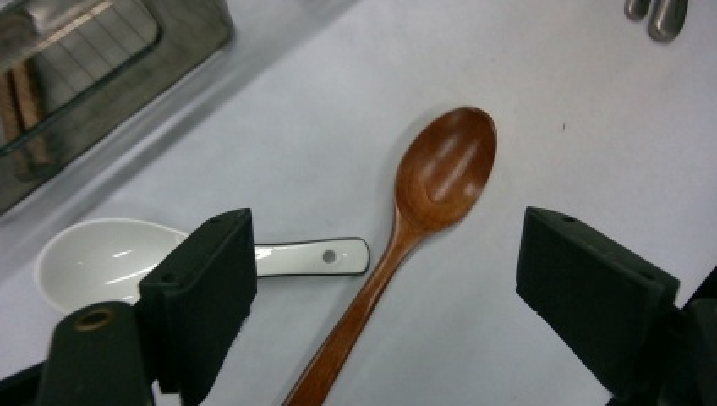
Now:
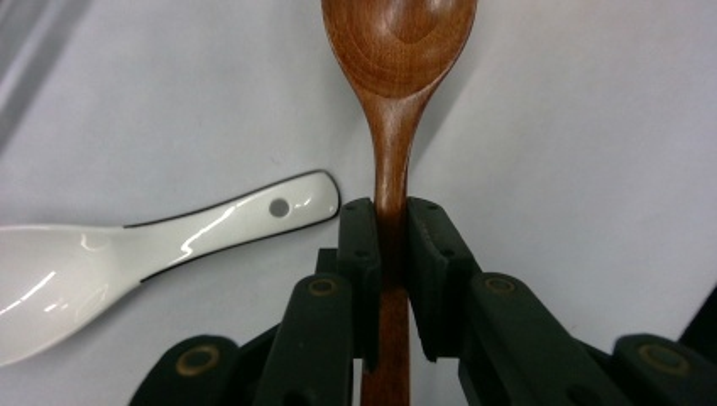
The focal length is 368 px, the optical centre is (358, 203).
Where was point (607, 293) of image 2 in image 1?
[542, 377]
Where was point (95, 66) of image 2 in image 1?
[227, 130]
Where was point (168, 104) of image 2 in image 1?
[268, 167]
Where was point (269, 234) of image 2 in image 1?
[318, 273]
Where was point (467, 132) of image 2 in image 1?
[464, 237]
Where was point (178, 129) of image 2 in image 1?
[270, 185]
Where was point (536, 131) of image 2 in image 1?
[510, 247]
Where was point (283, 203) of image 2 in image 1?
[332, 254]
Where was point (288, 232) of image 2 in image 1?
[330, 275]
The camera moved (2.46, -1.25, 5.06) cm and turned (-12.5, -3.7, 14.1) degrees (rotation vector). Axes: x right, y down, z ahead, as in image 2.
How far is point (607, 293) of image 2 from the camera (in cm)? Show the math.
In image 1: (542, 377)
Lens distortion: small
With the camera's turn undone = (542, 377) rotated by (12.5, 3.7, -14.1) degrees = (587, 242)
Parallax in y = 242 - 293 = -51 px
Pixels from centre = 242 - 203 = 39 px
Depth = (focal length · move down - pixels from centre · move ahead) / parallax = (368 · (-1.25) - 39 · 5.06) / (-51) = (-460 - 197.34) / (-51) = -657.34 / (-51) = 12.9 cm
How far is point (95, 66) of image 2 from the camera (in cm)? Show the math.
In image 1: (227, 130)
Lens distortion: small
With the camera's turn undone = (227, 130) rotated by (12.5, 3.7, -14.1) degrees = (222, 79)
Parallax in x = 222 - 95 = 127 px
Pixels from centre = 222 - 358 = -136 px
Depth = (focal length · move right - pixels from centre · move ahead) / parallax = (368 · 2.46 - (-136) · 5.06) / 127 = (905.28 - (-688.16)) / 127 = 1593.44 / 127 = 12.5 cm
